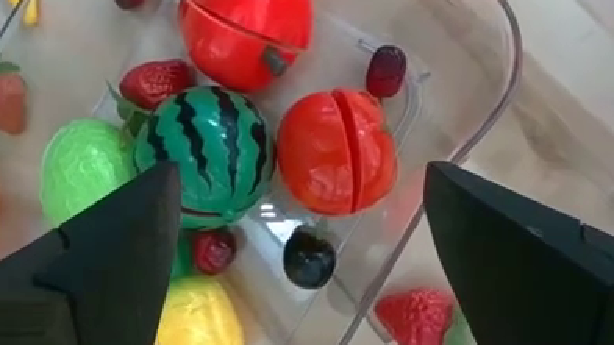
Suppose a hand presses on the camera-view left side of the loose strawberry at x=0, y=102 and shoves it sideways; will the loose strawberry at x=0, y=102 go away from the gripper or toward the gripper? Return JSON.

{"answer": "toward the gripper"}

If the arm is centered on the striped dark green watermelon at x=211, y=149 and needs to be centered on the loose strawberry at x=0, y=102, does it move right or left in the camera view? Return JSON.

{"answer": "left"}

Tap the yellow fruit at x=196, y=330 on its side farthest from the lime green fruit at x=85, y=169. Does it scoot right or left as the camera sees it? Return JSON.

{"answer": "left"}

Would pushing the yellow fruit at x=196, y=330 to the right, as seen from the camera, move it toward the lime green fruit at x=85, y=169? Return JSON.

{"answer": "no"}

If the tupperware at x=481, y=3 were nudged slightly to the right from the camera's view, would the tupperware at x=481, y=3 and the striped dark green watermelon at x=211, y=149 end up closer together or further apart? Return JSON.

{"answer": "further apart"}

